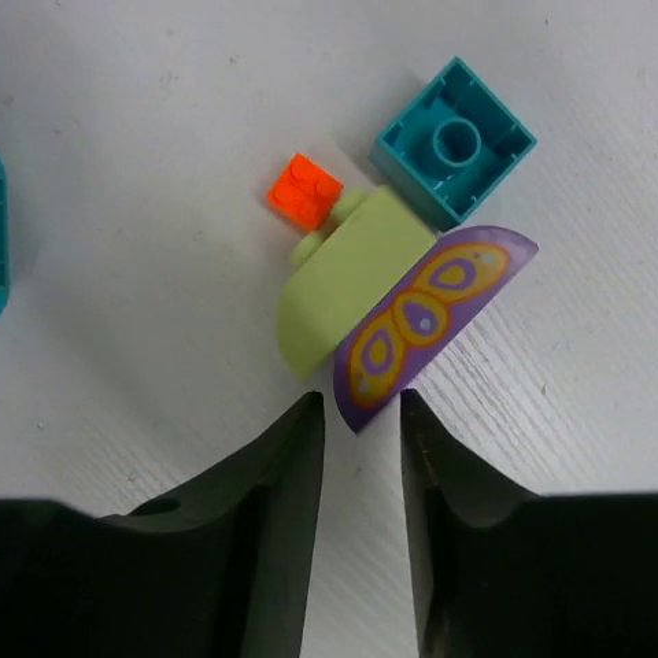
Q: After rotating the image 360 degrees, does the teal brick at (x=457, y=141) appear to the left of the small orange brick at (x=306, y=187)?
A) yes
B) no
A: B) no
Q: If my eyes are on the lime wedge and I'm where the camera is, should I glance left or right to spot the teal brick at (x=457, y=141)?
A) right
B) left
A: A) right
